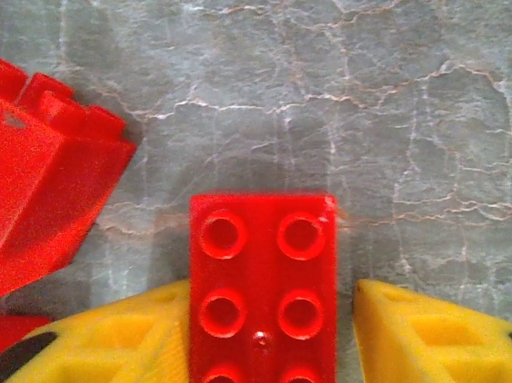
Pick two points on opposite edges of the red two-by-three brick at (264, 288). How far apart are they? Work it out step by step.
Real size ≈ 3.0 cm
Opposite edges: (190, 288), (336, 288)
Apparent size = 336 - 190 = 146 px
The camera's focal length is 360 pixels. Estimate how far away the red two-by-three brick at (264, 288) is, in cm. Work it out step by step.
Depth = focal length * real size / apparent size = 360 * 3.0 / 146 = 7.4 cm
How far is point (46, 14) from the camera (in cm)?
9.7
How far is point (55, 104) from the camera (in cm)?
6.9
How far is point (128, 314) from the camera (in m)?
0.070
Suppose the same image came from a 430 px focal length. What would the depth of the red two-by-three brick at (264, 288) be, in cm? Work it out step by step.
Depth = focal length * real size / apparent size = 430 * 3.0 / 146 = 8.8 cm
